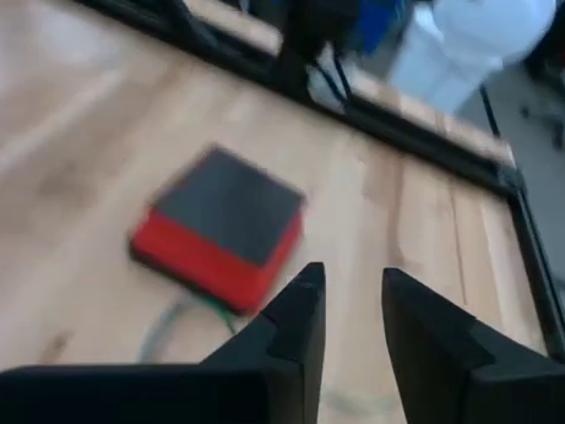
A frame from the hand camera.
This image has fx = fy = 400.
Question: Where along the depth axis is the spot at pixel column 543, row 309, counting from the camera?
(1) 0.412 metres (2) 1.390 metres (3) 0.224 metres (4) 0.756 metres
Answer: (1) 0.412 metres

Question: I need to know: is the black frame rail at pixel column 412, row 131 over 1 metre from the camera?
(1) Yes (2) No
Answer: (2) No

Question: Give an estimate of the distance between the black frame rail at pixel column 412, row 131 and the spot at pixel column 55, row 325.
(1) 0.174 metres (2) 0.343 metres (3) 0.482 metres (4) 0.244 metres
Answer: (3) 0.482 metres

Question: Tell me how far into the scene the spot at pixel column 520, row 130 sits, measured from the camera.
(1) 1.974 metres (2) 2.768 metres
Answer: (2) 2.768 metres

Question: Say how much deeper the spot at pixel column 539, row 249 sits than the spot at pixel column 257, row 200.
(1) 0.033 metres (2) 0.015 metres (3) 0.154 metres (4) 0.071 metres
Answer: (3) 0.154 metres

Question: How far does the spot at pixel column 395, row 385 lie from the point of view of this shot?
(1) 0.145 metres (2) 0.642 metres (3) 0.305 metres (4) 1.350 metres
Answer: (3) 0.305 metres

Question: From the spot at pixel column 395, row 385, how far is the spot at pixel column 257, row 200?
(1) 0.400 metres (2) 0.878 metres (3) 0.083 metres (4) 0.182 metres
Answer: (4) 0.182 metres

Question: Which of these two is further from the camera: the spot at pixel column 254, row 173, the spot at pixel column 55, row 325?
(1) the spot at pixel column 55, row 325 (2) the spot at pixel column 254, row 173
Answer: (2) the spot at pixel column 254, row 173

